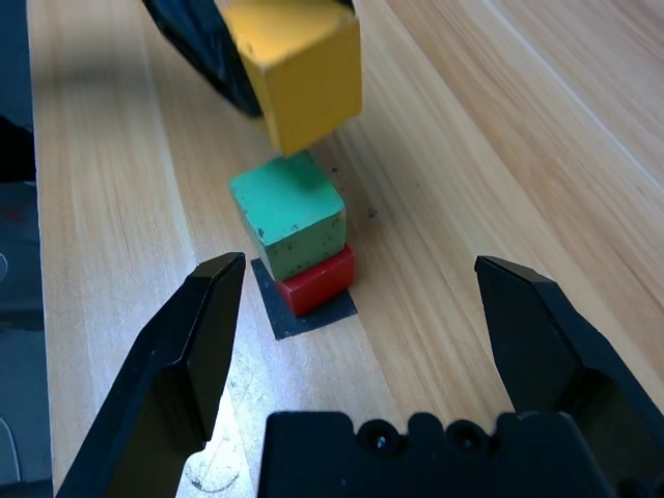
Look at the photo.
Input: Which is at less depth: point (518, 333) or the green block near (288, 213)?
Output: Point (518, 333)
Input: Which is at less depth: point (430, 234) or the yellow block near (301, 67)?
Output: The yellow block near (301, 67)
Input: Which is at less depth: point (644, 453) or point (88, 227)?
Output: Point (644, 453)
Input: Which is at less depth: point (285, 188) or point (573, 38)?
Output: Point (285, 188)
Input: Please verify whether the lens is less than 20 cm from point (116, 394).
Output: Yes
